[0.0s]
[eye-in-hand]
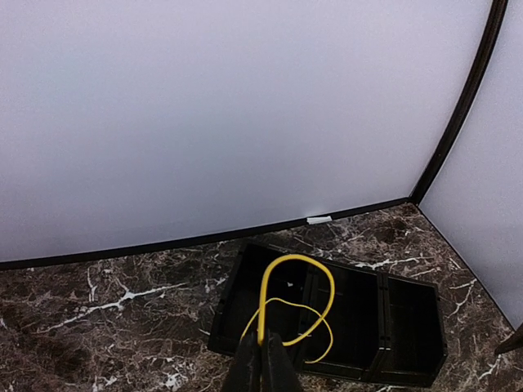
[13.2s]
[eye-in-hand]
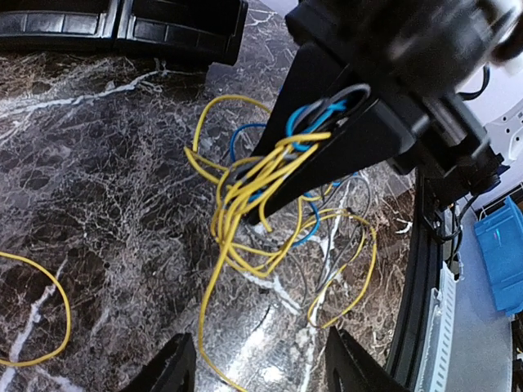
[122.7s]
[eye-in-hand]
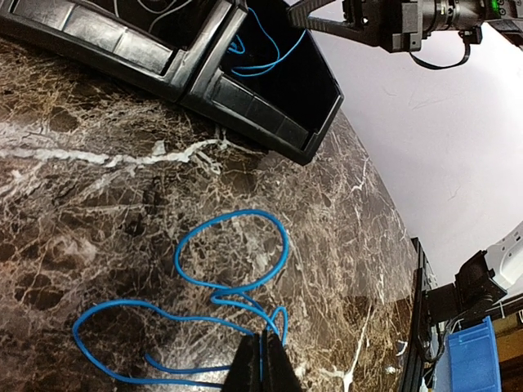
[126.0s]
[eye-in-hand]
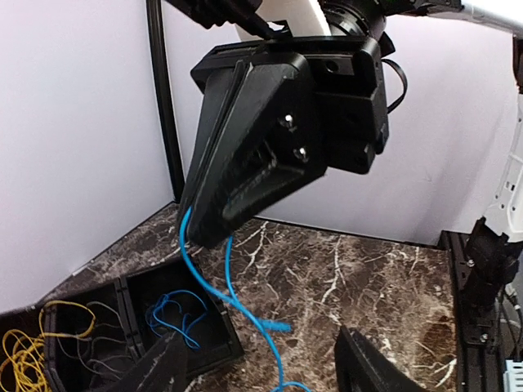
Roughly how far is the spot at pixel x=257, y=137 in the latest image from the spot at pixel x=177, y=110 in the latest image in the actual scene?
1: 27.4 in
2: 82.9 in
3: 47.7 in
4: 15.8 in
1
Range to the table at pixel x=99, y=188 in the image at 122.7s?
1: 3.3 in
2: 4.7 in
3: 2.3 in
2
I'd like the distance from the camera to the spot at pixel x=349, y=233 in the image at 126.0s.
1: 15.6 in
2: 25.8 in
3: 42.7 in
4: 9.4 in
2
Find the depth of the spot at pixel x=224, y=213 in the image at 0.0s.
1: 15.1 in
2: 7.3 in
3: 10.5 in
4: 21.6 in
4
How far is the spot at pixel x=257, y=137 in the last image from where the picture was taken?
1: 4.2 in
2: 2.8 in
1
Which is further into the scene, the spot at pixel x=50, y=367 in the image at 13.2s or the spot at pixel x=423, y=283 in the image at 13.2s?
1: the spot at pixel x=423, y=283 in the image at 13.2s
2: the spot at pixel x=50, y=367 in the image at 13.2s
1
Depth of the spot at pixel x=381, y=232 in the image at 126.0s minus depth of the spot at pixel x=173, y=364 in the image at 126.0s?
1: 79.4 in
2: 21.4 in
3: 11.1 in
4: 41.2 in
2
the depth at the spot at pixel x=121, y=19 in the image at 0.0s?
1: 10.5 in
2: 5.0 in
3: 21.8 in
1
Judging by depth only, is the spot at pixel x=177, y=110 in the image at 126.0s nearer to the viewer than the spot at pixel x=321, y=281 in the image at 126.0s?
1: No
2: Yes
1
